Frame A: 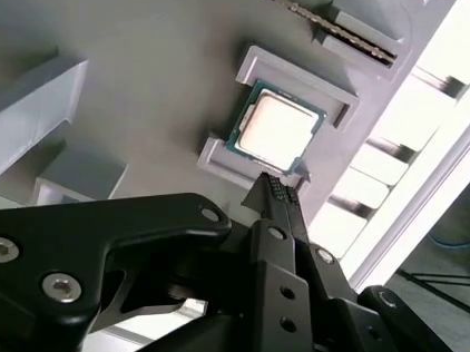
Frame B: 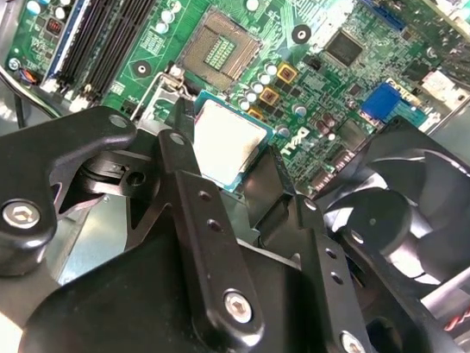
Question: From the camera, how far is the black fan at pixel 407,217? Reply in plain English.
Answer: It's roughly 155 millimeters from the lens.

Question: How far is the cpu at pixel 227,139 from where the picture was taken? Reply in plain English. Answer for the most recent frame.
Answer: The cpu at pixel 227,139 sits about 150 millimeters away.

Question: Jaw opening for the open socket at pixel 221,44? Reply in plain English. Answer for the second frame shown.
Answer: 40 millimeters, roughly.

